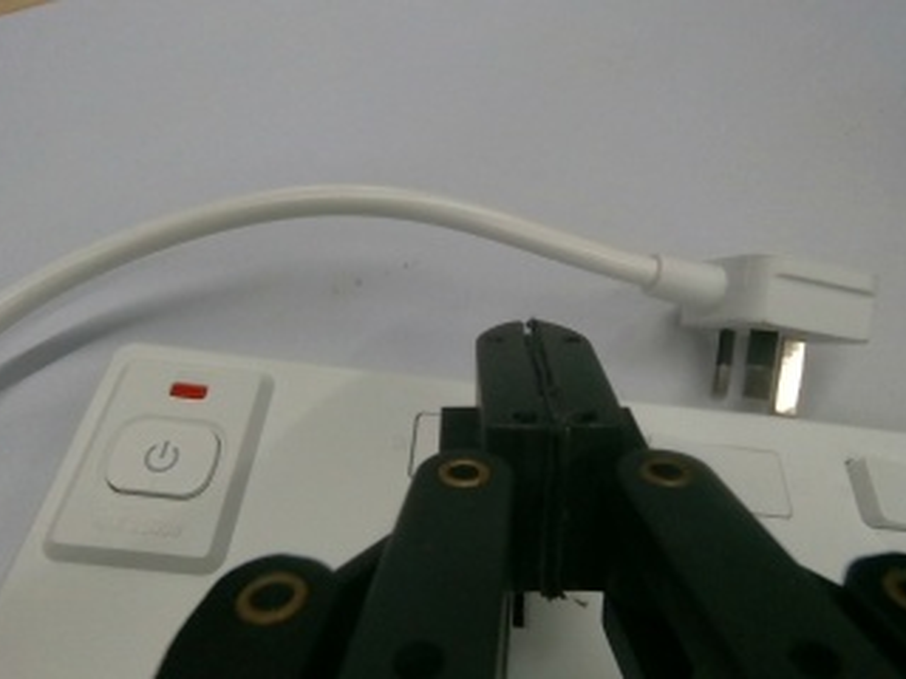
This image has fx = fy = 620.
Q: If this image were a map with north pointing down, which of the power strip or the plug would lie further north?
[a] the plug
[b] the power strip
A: [b] the power strip
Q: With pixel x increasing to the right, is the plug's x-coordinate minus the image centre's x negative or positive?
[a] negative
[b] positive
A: [b] positive
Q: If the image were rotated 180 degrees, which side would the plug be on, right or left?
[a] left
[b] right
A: [a] left
